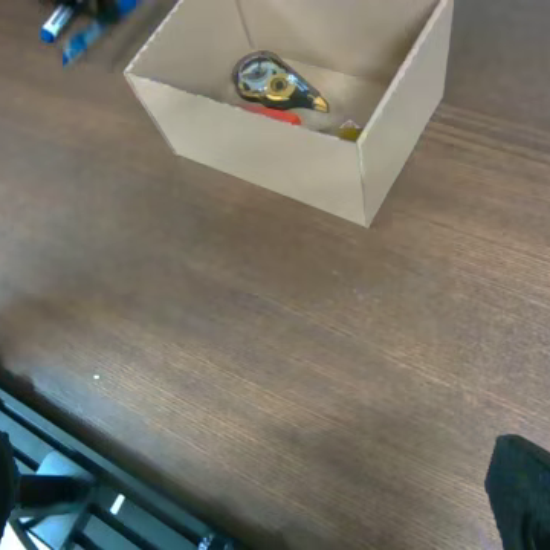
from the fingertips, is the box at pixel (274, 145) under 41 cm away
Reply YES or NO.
YES
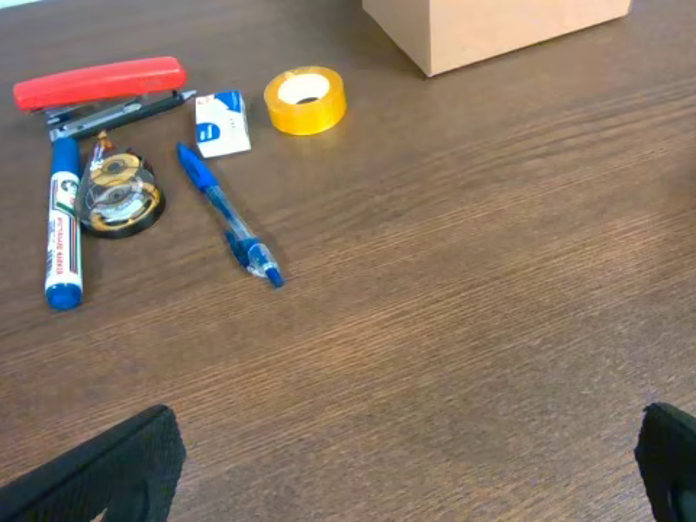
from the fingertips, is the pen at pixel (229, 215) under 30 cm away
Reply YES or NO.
YES
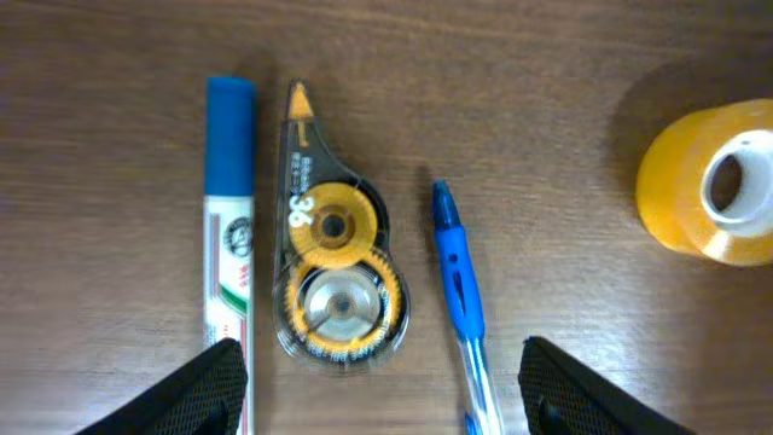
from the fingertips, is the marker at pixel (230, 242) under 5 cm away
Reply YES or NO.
NO
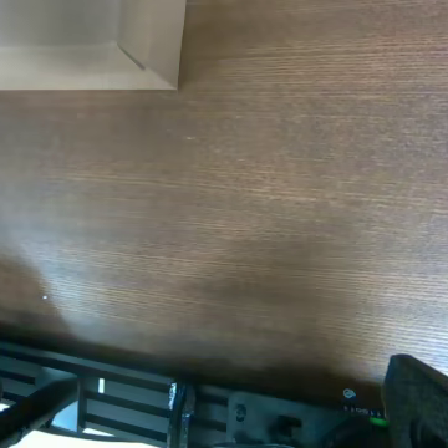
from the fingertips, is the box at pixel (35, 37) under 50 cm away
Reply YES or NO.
YES
